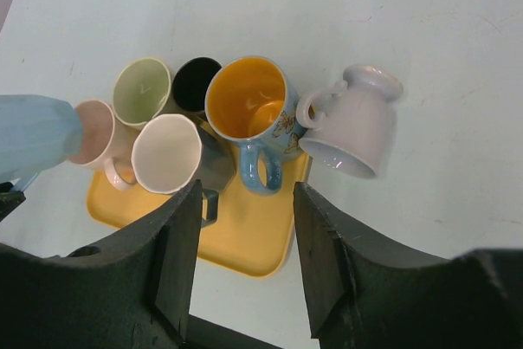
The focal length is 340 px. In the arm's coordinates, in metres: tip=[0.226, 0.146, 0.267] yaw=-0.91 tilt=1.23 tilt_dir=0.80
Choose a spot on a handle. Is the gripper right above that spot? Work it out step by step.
Handle: pixel (250, 151)
Where the gripper would land: (335, 231)
Gap right in the image ≈ -0.054 m
Gap up in the image ≈ 0.065 m
Image right, in the arm's axes = (cos(yaw), sin(yaw)) = (cos(-0.91), sin(-0.91)) = (0.614, -0.790)
Image up, in the arm's axes = (-sin(yaw), cos(yaw)) = (0.790, 0.614)
Move = gap right * image right + gap up * image up = -0.054 * (0.614, -0.790) + 0.065 * (0.790, 0.614) = (0.018, 0.083) m
Target = tip + move = (0.226, 0.146) + (0.018, 0.083) = (0.244, 0.229) m
Length of the move = sqrt(0.018^2 + 0.083^2) = 0.085 m
Lined up (within 0.02 m)? 0.085 >= 0.02, so no
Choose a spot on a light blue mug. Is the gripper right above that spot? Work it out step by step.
Light blue mug: pixel (22, 134)
Where the gripper would land: (335, 231)
Gap right in the image ≈ -0.244 m
Gap up in the image ≈ 0.080 m
Image right, in the arm's axes = (cos(yaw), sin(yaw)) = (cos(-0.91), sin(-0.91)) = (0.614, -0.790)
Image up, in the arm's axes = (-sin(yaw), cos(yaw)) = (0.790, 0.614)
Move = gap right * image right + gap up * image up = -0.244 * (0.614, -0.790) + 0.080 * (0.790, 0.614) = (-0.087, 0.242) m
Target = tip + move = (0.226, 0.146) + (-0.087, 0.242) = (0.139, 0.388) m
Length of the move = sqrt((-0.087)^2 + 0.242^2) = 0.257 m
Lined up (within 0.02 m)? 0.257 >= 0.02, so no
